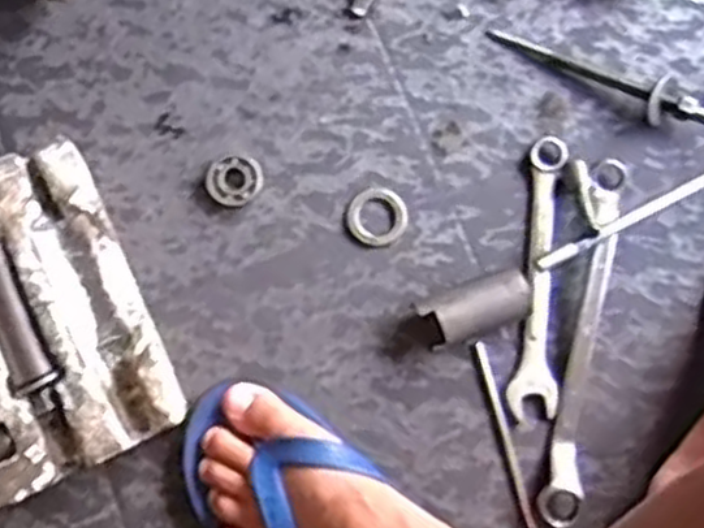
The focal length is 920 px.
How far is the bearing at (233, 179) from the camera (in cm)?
67.7
